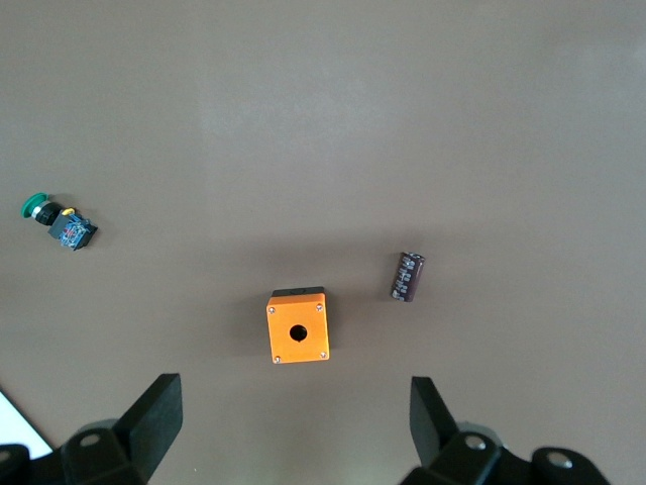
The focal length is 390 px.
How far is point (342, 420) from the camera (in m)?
0.578
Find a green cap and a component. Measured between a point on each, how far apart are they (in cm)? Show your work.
Green cap: at (36, 199), depth ≈ 48.3 cm
Component: at (297, 315), depth ≈ 48.1 cm
Gap across the image ≈ 35.6 cm
Depth gap = 48.3 - 48.1 = 0.2 cm
Distance = √(gap across the image² + depth gap²) = √(35.6² + 0.2²) = 35.6 cm
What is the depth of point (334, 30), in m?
0.471
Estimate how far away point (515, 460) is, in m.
0.105
